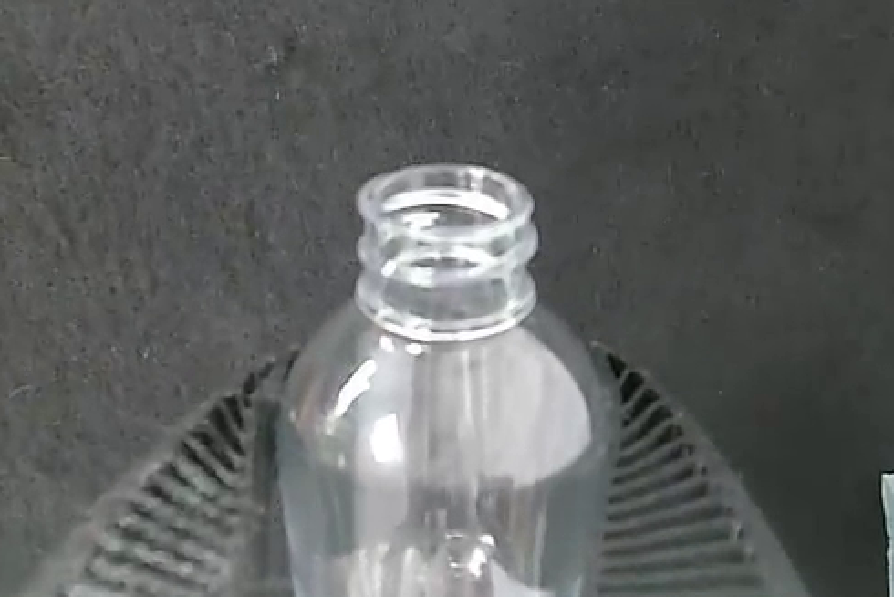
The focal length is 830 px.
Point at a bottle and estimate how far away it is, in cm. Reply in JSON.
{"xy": [446, 424], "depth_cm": 10.5}
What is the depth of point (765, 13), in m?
0.22
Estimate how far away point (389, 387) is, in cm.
10.6
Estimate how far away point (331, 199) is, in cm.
22.1
